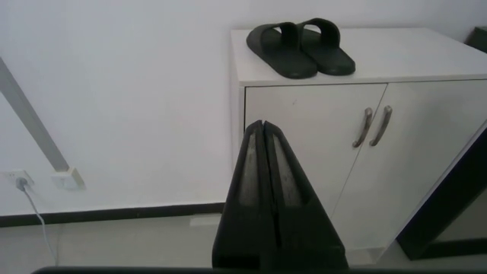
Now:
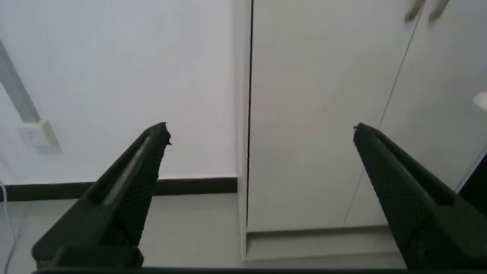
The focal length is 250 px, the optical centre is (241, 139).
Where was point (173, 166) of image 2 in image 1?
[179, 195]
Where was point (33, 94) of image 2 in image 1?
[62, 152]
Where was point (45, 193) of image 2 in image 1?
[73, 217]
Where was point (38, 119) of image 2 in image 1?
[67, 168]
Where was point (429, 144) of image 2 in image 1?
[372, 206]
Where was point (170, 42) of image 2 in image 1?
[176, 113]
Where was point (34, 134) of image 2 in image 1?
[65, 180]
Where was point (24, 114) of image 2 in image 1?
[56, 167]
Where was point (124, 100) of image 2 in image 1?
[138, 153]
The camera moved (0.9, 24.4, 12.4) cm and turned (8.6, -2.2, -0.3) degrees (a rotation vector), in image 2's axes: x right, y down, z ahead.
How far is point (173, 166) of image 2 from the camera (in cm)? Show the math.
In image 1: (179, 195)
Lens distortion: small
Without the rotation = (179, 195) rotated by (-8.6, 2.2, 0.3) degrees = (186, 235)
Shift in y = 235 - 166 = 69 px
Pixels from centre = 235 - 139 = 96 px
Depth = (focal length * move down - pixels from centre * move ahead) / shift = (250 * 24.4 - 96 * 12.4) / 69 = (6100 - 1190.4) / 69 = 4909.6 / 69 = 71.2 cm
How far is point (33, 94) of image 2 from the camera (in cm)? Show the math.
In image 1: (62, 152)
Lens distortion: small
Without the rotation = (62, 152) rotated by (-8.6, 2.2, 0.3) degrees = (73, 188)
Shift in y = 188 - 94 = 94 px
Pixels from centre = 188 - 139 = 49 px
Depth = (focal length * move down - pixels from centre * move ahead) / shift = (250 * 24.4 - 49 * 12.4) / 94 = (6100 - 607.6) / 94 = 5492.4 / 94 = 58.4 cm
